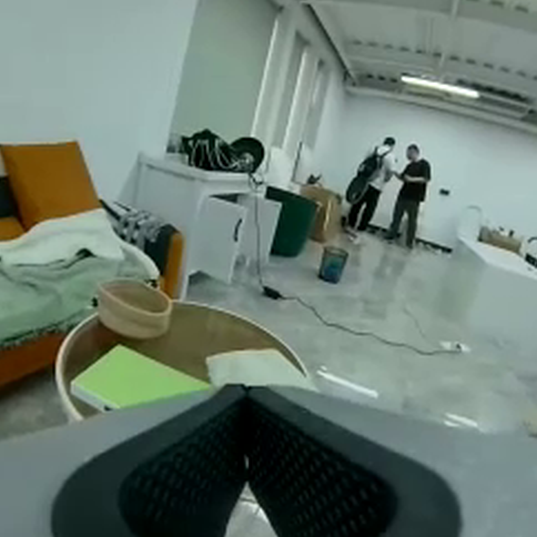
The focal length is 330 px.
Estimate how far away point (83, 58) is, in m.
1.44
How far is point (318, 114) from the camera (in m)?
5.10
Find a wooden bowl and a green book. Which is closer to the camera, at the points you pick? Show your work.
Wooden bowl: pixel (134, 316), depth ≈ 77.9 cm
Green book: pixel (123, 378), depth ≈ 61.7 cm
Compare the depths: 61.7 < 77.9
Answer: green book
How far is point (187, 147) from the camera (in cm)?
222.0
